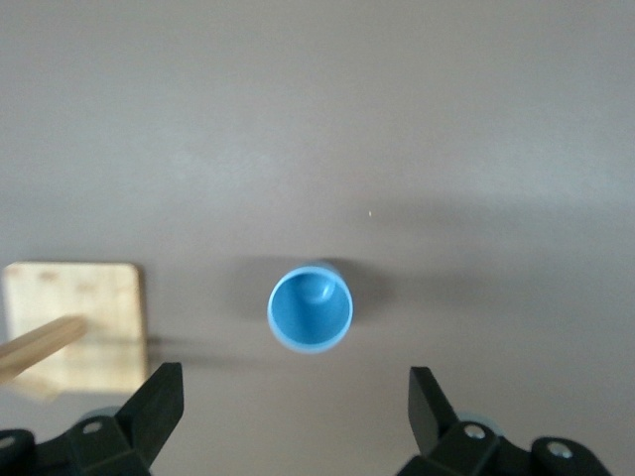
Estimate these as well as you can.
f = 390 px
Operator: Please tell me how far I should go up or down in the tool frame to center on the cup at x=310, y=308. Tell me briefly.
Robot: It's 0.039 metres down in the gripper's frame.
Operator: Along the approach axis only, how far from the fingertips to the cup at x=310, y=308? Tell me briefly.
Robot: 0.276 metres forward.
